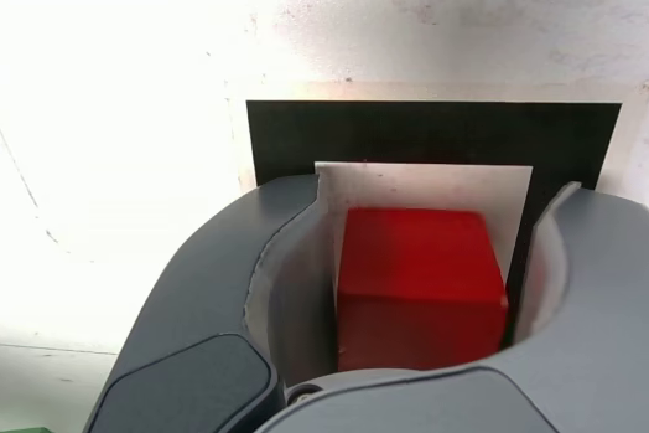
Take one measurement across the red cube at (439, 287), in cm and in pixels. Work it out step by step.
Actual size ≈ 3.9 cm
Edge pixels: (338, 289), (503, 287)
Size in the image = √((503 - 338)² + (289 - 287)²) = 165 px
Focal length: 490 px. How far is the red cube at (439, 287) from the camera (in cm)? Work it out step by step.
Distance = focal length · actual size / size in the image = 490 · 3.9 / 165 = 11.6 cm
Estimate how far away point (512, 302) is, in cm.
16.1
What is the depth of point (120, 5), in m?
0.12
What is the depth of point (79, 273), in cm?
17.9
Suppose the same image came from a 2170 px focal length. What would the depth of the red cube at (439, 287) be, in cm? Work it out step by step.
Distance = focal length · actual size / size in the image = 2170 · 3.9 / 165 = 51.3 cm
